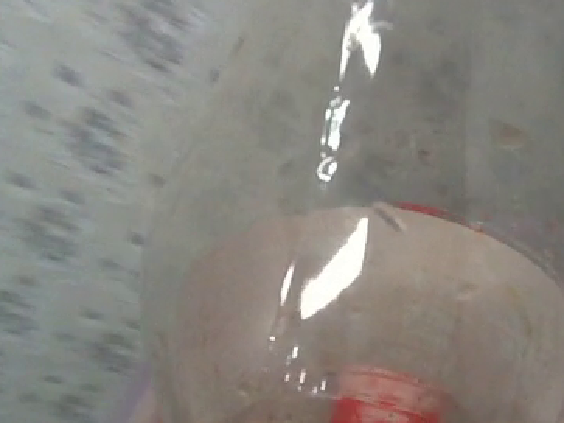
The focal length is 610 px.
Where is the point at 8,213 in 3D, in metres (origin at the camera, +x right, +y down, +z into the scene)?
(-0.188, 0.002, 0.447)

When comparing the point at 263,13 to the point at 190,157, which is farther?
the point at 190,157

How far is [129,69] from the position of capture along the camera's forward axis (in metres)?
0.391

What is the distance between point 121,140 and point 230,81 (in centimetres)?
8.4

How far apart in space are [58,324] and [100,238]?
3.79 inches

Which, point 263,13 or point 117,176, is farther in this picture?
point 117,176

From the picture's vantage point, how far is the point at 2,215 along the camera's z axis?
17.61 inches

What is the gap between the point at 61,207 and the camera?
446 millimetres

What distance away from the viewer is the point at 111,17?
0.373 m

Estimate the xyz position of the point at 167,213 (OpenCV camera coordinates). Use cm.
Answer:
(-7.9, 0.2, 43.9)

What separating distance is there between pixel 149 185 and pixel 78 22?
116 mm

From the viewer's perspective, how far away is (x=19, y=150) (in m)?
0.419

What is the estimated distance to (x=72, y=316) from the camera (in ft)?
1.661

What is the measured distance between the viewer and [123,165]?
0.430 metres

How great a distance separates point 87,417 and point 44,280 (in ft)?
0.555

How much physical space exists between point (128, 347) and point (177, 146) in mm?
201

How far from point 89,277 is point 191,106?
0.167 metres

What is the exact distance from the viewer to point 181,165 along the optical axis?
0.425 meters

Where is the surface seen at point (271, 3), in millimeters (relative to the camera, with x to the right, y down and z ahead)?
(-5, -122, 367)

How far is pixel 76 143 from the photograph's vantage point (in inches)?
16.49
